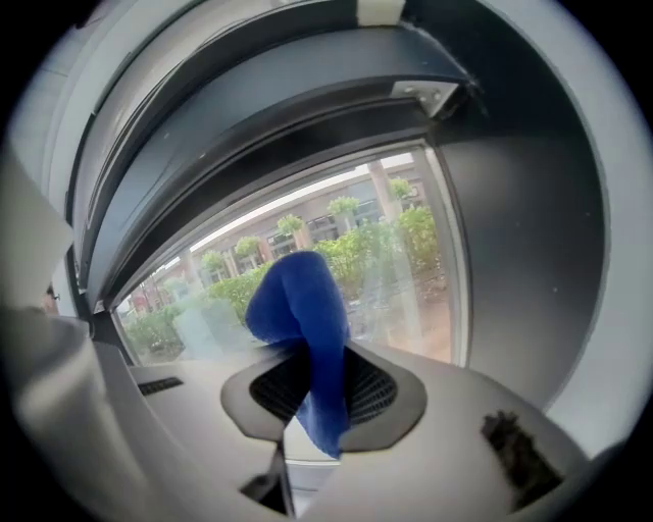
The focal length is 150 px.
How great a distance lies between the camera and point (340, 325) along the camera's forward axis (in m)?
0.088

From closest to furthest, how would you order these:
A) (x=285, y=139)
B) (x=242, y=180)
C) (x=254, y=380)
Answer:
(x=254, y=380) → (x=285, y=139) → (x=242, y=180)

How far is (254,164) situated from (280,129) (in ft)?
0.105

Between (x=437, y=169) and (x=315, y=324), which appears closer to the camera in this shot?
(x=315, y=324)

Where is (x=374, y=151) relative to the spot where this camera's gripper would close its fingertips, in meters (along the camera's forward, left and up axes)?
(0.003, -0.044, 0.143)

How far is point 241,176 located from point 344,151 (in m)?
0.079

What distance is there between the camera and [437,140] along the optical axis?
9.5cm

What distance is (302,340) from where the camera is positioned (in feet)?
0.303

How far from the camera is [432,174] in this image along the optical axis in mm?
118

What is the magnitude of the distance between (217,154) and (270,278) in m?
0.084

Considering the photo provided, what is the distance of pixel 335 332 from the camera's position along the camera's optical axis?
0.280 feet

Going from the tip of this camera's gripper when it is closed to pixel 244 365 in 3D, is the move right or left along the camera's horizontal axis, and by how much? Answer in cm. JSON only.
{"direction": "left", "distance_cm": 3.5}

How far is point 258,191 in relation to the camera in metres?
0.119

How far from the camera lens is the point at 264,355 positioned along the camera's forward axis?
0.074 meters

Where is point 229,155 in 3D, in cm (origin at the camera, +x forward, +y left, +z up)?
(7.1, 5.9, 6.2)

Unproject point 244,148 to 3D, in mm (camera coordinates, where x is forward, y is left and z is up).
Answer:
(71, 49, 65)

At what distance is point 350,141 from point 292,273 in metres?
0.103

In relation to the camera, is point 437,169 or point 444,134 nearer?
point 444,134

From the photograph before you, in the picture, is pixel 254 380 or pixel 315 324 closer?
pixel 254 380

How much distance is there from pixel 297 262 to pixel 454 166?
0.486 ft

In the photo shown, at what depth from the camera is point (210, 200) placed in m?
0.102

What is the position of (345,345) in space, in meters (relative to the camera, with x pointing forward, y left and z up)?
(0.084, -0.009, -0.050)

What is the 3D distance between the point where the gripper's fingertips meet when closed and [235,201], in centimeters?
13.2

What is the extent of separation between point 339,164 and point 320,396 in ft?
0.582

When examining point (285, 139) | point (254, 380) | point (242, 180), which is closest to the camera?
point (254, 380)

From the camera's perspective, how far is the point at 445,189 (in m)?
0.114

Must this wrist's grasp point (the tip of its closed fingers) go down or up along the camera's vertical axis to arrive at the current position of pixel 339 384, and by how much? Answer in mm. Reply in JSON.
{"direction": "down", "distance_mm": 25}
